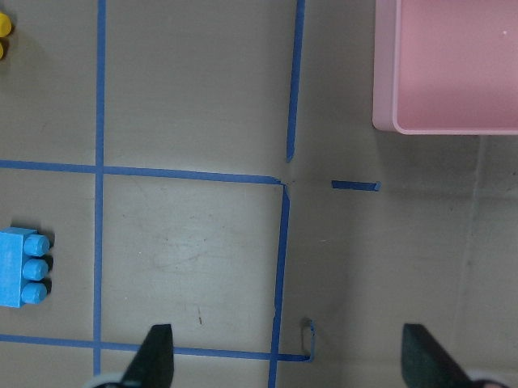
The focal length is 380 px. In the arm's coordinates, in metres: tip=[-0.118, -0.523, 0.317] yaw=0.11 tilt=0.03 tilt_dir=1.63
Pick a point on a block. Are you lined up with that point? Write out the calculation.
Block: at (22, 271)
Going straight down, the gripper lands at: (272, 219)
Offset right in the picture ≈ -0.314 m
Offset up in the picture ≈ -0.055 m
Picture right, in the arm's axes = (cos(yaw), sin(yaw)) = (cos(0.11), sin(0.11)) = (0.994, 0.110)
Picture up, in the arm's axes = (-sin(yaw), cos(yaw)) = (-0.110, 0.994)
Move = offset right * picture right + offset up * picture up = -0.314 * (0.994, 0.110) + (-0.055) * (-0.110, 0.994) = (-0.306, -0.089) m
New position = tip + move = (-0.118, -0.523) + (-0.306, -0.089) = (-0.424, -0.612) m
Length of the move = sqrt((-0.306)^2 + (-0.089)^2) = 0.319 m
Lined up (within 0.02 m)? 0.319 >= 0.02, so no
